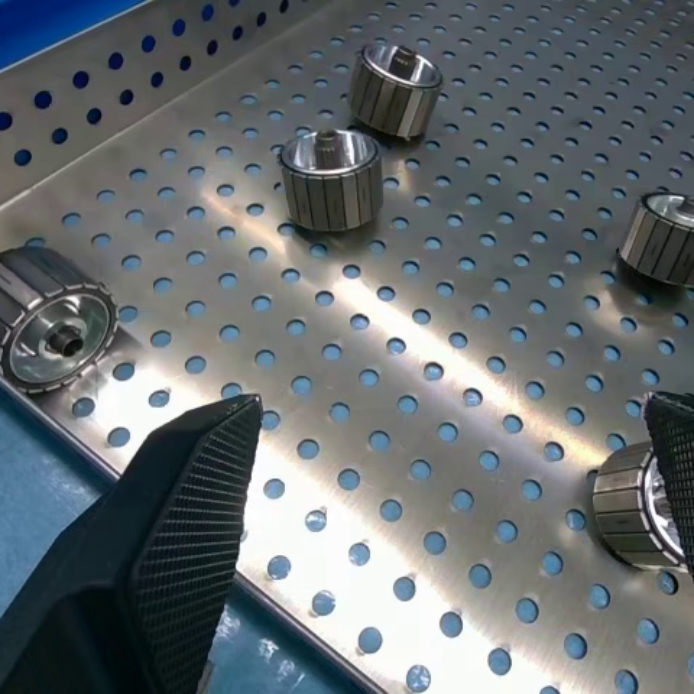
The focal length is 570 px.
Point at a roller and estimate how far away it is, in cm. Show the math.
Position in the image: (642, 506)
Opposite edges: (614, 453), (649, 569)
Size in the image = √((649 - 614)² + (569 - 453)²) = 121 px
True size ≈ 3.3 cm
Distance from the camera = focal length · true size / size in the image = 570 · 3.3 / 121 = 15.5 cm
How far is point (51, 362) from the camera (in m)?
0.16
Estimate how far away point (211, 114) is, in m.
0.24
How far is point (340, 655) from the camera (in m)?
0.14
